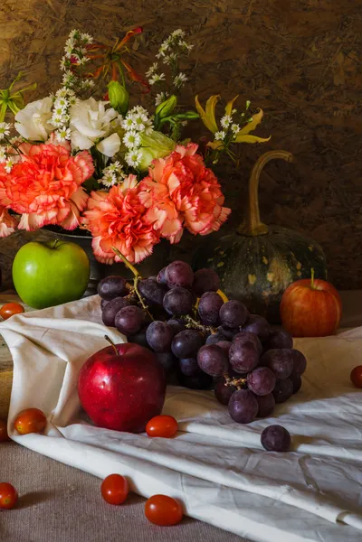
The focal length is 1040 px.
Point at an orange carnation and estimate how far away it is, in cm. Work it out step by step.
Pixel: (119, 223)
Endpoints: (110, 189), (131, 262)
Size in pixels = √((131 − 110)² + (262 − 189)²) = 76 px
Physical size ≈ 7.6 cm
Depth = focal length × physical size ÷ size in pixels = 1040 × 7.6 ÷ 76 = 104.0 cm
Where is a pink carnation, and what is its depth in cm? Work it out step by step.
Pixel: (183, 195)
Endpoints: (166, 158), (202, 234)
Size in pixels = √((202 − 166)² + (234 − 158)²) = 84 px
Physical size ≈ 8.4 cm
Depth = focal length × physical size ÷ size in pixels = 1040 × 8.4 ÷ 84 = 104.0 cm
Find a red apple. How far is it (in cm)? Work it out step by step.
Pixel: (122, 387)
Endpoints: (107, 428), (138, 345)
Size in pixels = √((138 − 107)² + (428 − 345)²) = 89 px
Physical size ≈ 7.6 cm
Depth = focal length × physical size ÷ size in pixels = 1040 × 7.6 ÷ 89 = 88.8 cm
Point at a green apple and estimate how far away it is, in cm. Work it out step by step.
Pixel: (50, 273)
Endpoints: (13, 279), (89, 266)
Size in pixels = √((89 − 13)² + (279 − 266)²) = 77 px
Physical size ≈ 7.8 cm
Depth = focal length × physical size ÷ size in pixels = 1040 × 7.8 ÷ 77 = 105.4 cm
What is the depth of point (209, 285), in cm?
97.5
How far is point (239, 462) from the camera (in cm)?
84.1
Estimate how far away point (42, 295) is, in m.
1.05
